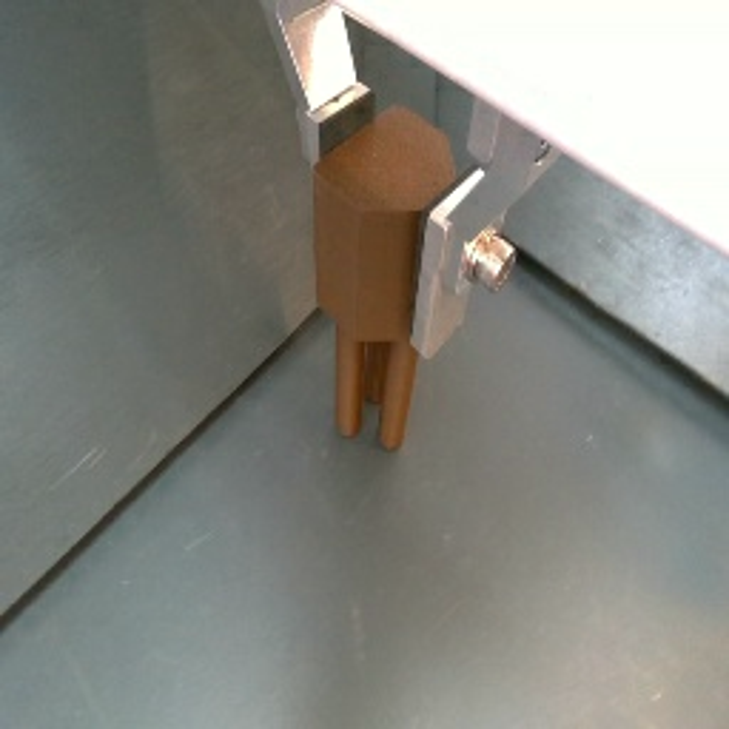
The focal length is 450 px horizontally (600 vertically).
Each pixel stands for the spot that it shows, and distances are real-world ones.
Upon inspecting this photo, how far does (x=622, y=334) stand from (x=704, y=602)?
4.08 inches

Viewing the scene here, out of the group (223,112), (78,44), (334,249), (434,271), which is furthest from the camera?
(223,112)

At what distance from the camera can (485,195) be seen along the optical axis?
0.340 feet

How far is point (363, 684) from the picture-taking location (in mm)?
158

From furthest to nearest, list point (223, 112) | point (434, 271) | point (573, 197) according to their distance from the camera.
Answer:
1. point (573, 197)
2. point (223, 112)
3. point (434, 271)

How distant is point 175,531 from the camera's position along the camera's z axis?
179 mm

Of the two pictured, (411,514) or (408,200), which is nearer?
(408,200)

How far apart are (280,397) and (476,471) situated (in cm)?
9.4

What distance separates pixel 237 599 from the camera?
6.64 inches

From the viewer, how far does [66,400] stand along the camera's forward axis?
6.43 inches

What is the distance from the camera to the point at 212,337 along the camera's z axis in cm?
19.5

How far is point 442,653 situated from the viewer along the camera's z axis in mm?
164

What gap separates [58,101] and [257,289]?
0.090 m

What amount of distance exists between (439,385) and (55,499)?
0.541ft

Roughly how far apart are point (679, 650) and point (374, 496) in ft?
0.406

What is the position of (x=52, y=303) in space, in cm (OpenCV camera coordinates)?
(-11.0, -1.7, 16.0)

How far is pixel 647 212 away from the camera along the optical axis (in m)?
0.226

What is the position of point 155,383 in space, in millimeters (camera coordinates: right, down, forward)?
(-82, 5, 181)

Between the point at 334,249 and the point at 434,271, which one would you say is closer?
the point at 434,271

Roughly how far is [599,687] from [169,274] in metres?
0.204

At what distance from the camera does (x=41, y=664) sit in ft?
0.508

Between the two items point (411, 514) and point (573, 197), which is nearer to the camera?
point (411, 514)

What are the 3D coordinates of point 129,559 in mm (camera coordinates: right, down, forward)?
(-89, 56, 173)
